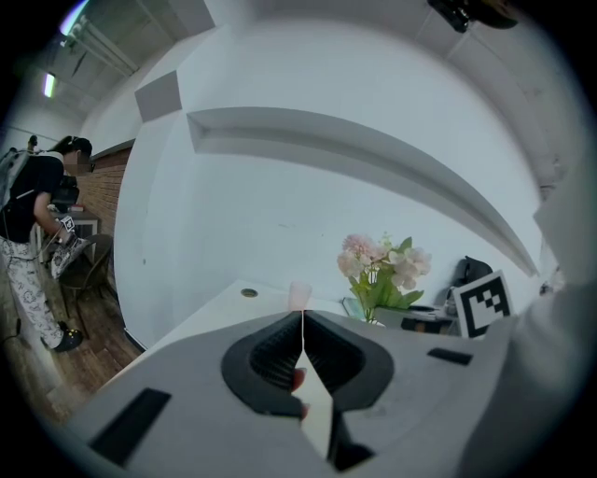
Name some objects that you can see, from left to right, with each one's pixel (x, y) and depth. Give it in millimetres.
pink cup: [299, 293]; 449 mm
pink flower bouquet: [382, 273]; 197 mm

